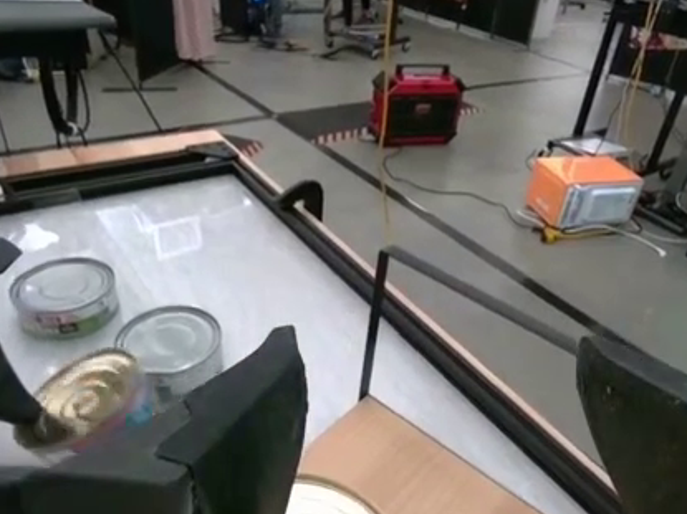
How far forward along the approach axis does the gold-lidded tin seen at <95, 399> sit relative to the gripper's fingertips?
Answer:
22.2 cm.
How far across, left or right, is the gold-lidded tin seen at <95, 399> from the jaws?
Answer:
22.5 cm to the left.
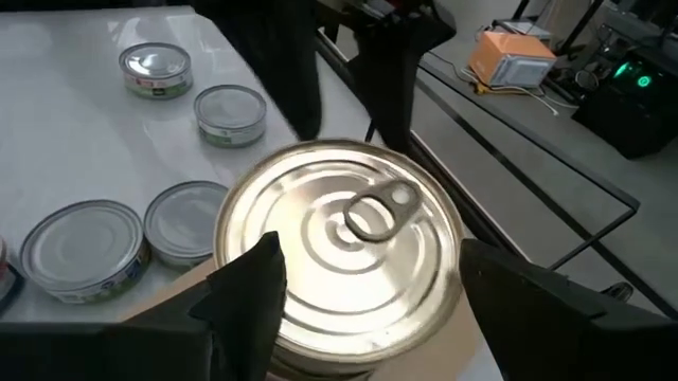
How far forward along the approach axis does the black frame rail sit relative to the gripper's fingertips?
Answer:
25.1 cm.
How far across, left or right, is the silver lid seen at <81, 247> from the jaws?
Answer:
21.8 cm to the left.
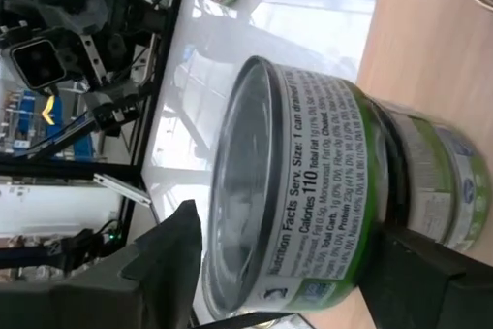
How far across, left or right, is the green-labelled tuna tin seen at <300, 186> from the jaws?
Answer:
0.4 cm to the right.
